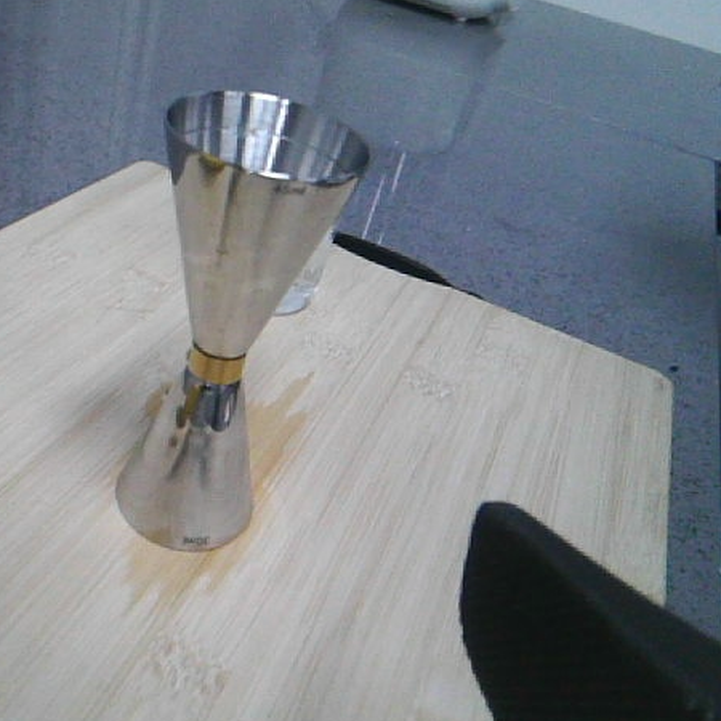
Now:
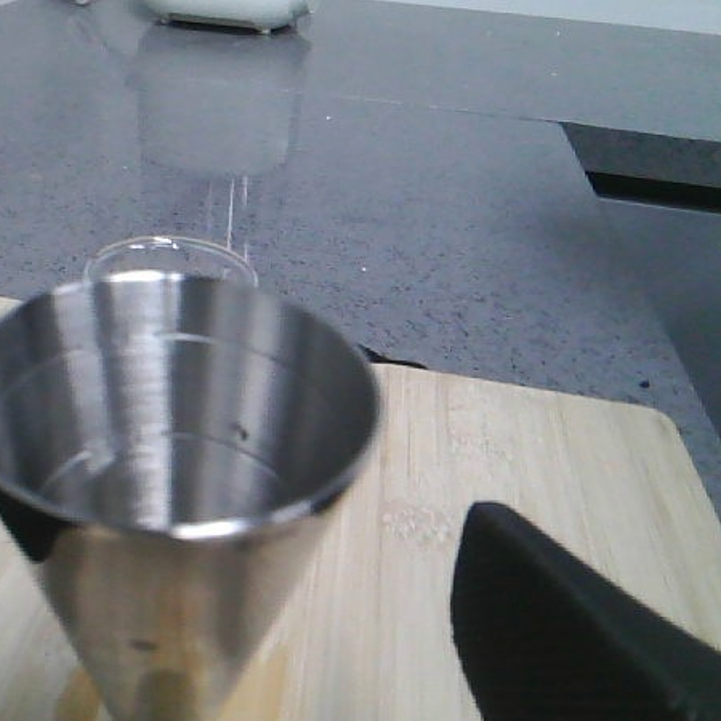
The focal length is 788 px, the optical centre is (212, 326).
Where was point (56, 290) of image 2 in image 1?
[222, 92]
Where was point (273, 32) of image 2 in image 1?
[468, 22]
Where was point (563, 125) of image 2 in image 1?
[716, 164]
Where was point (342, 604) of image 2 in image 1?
[352, 407]
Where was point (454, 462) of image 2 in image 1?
[474, 358]
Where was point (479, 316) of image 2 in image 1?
[554, 286]
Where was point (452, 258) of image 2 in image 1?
[551, 240]
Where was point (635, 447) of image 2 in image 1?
[628, 391]
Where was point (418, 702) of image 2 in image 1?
[382, 468]
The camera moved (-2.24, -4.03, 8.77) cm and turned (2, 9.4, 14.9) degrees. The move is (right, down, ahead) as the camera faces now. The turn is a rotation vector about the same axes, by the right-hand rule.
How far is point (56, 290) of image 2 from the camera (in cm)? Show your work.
Match in image 1: (222, 92)
Lens distortion: small
Corrected for the turn = (222, 92) rotated by (-2, -9.4, -14.9) degrees = (36, 140)
Disparity in y = 140 − 290 = -150 px
Pixels from centre = 140 − 326 = -186 px
Depth = (focal length × move down − pixels from centre × move ahead) ÷ disparity = (788 × (-4.03) − (-186) × 8.77) ÷ (-150) = (-3175.64 − (-1631.22)) ÷ (-150) = -1544.42 ÷ (-150) = 10.3 cm
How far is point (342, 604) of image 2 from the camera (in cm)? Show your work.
Match in image 1: (352, 407)
Lens distortion: small
Corrected for the turn = (352, 407) rotated by (-2, -9.4, -14.9) degrees = (242, 411)
Disparity in y = 411 − 604 = -193 px
Pixels from centre = 411 − 326 = 85 px
Depth = (focal length × move down − pixels from centre × move ahead) ÷ disparity = (788 × (-4.03) − 85 × 8.77) ÷ (-193) = (-3175.64 − 745.45) ÷ (-193) = -3921.09 ÷ (-193) = 20.3 cm
